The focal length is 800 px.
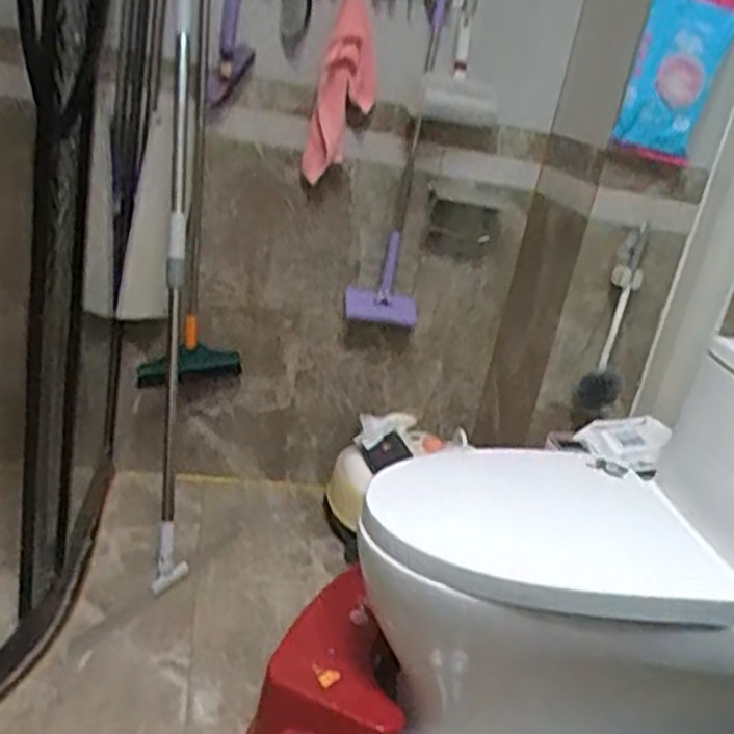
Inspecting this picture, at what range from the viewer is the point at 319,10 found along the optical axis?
54.65 inches

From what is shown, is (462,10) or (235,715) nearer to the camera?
(235,715)

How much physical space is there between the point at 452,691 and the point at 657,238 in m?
0.86

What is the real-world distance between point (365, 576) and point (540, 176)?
2.891 feet

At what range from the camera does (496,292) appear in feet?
5.72

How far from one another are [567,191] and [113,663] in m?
1.24

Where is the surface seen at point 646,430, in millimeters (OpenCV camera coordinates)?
(512, 117, 1449)

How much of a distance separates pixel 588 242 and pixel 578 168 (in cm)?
26.5

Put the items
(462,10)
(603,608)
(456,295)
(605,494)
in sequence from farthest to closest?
(456,295) > (462,10) > (605,494) > (603,608)

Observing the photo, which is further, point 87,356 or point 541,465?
point 87,356

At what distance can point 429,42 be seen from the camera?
1.46 m

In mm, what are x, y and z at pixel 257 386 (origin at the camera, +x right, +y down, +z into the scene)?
(-247, 44, 1809)

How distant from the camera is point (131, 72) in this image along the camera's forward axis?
128.3 centimetres

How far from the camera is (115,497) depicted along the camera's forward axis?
1.74 m

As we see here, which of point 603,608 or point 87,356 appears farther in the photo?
point 87,356

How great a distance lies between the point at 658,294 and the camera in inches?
59.49

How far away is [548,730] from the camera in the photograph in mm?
1117

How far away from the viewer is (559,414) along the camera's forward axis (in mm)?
1548

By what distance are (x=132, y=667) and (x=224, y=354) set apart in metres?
0.69

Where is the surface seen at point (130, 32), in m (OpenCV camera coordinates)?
(-0.350, -0.495, 1.201)

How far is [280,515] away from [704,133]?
1.15m

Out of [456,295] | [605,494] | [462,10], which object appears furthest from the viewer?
[456,295]

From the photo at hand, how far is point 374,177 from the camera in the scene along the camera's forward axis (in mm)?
1543
